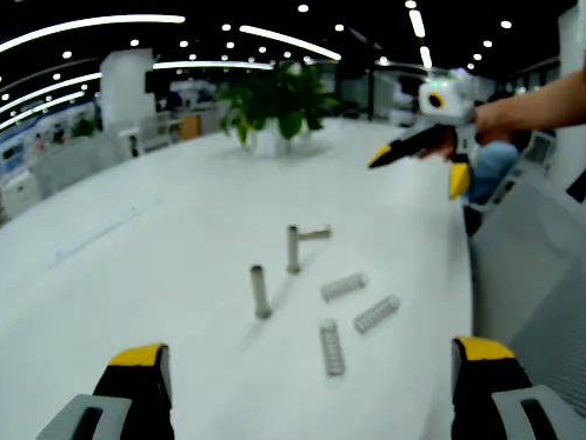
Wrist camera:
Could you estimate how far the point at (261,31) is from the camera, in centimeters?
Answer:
411.3 centimeters
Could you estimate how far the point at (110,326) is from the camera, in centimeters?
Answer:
19.9 centimeters
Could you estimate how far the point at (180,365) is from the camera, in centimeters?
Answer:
17.4 centimeters
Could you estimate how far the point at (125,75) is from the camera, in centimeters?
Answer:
369.6 centimeters
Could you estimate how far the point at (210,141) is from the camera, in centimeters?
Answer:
109.2 centimeters
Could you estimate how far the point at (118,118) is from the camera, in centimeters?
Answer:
390.2 centimeters
